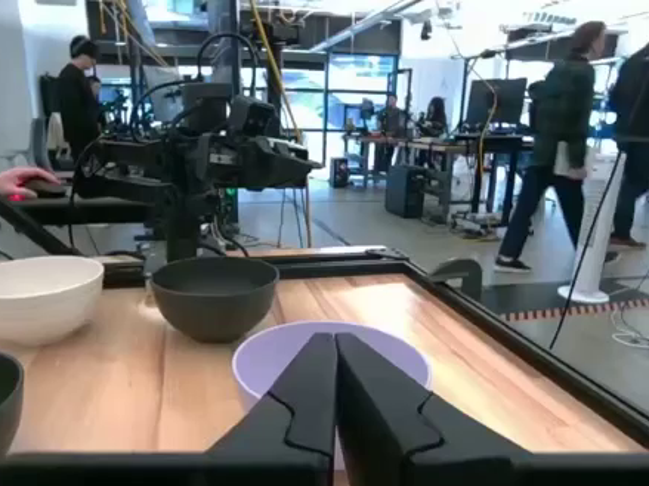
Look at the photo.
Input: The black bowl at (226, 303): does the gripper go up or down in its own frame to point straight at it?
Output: Down
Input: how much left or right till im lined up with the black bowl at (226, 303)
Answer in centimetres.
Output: Left 8.2 centimeters
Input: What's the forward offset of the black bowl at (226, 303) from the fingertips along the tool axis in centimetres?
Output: 36.8 centimeters
